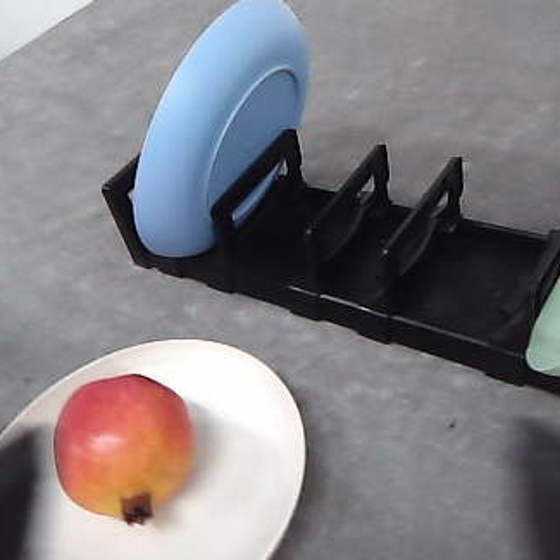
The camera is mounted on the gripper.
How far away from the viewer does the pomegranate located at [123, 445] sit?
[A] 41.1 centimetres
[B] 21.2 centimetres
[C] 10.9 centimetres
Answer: A
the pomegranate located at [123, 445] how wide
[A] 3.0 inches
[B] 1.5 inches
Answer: A
